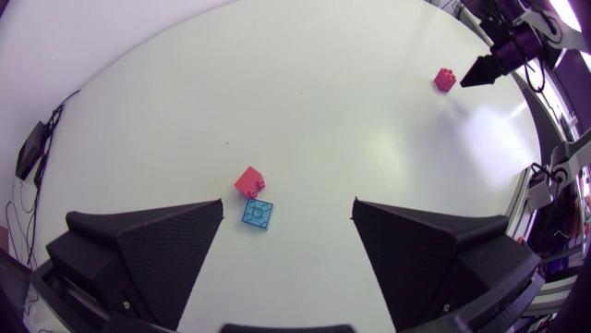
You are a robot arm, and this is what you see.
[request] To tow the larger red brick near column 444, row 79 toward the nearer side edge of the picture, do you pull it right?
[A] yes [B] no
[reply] A
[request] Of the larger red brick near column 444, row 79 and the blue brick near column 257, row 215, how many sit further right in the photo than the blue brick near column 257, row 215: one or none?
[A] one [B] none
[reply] A
